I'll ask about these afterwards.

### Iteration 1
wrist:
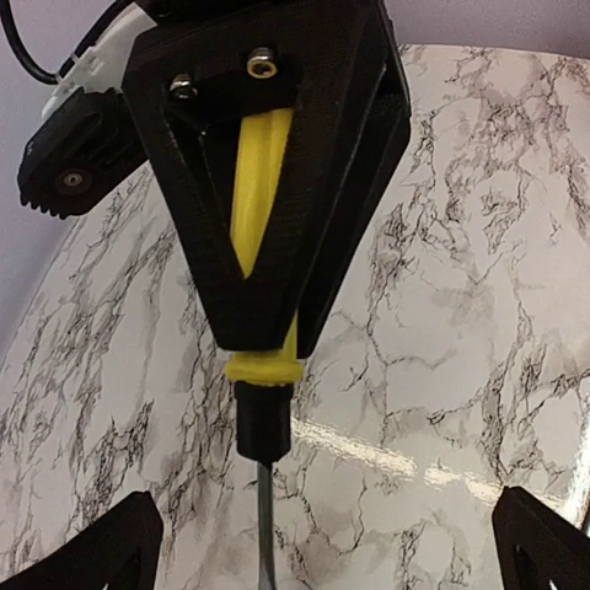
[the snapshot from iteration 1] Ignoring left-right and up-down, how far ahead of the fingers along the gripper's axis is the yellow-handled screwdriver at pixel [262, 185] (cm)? 3.0 centimeters

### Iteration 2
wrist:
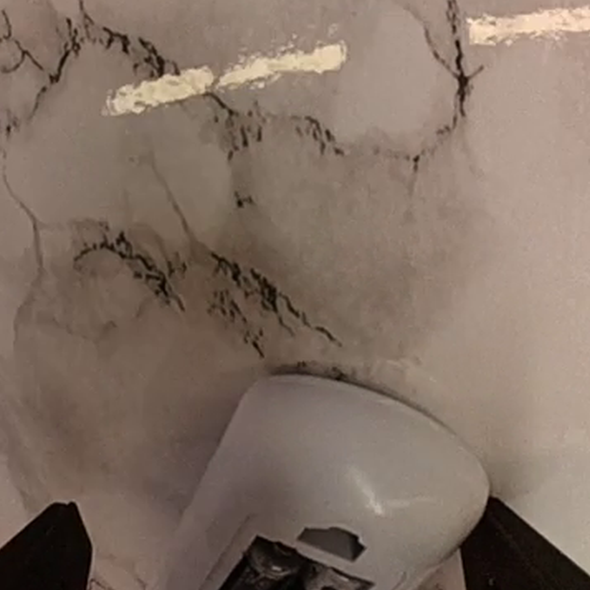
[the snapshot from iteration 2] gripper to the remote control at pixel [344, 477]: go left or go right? Right
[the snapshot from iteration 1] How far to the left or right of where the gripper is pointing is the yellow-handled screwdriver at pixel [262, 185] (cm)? Left by 1.5 centimeters
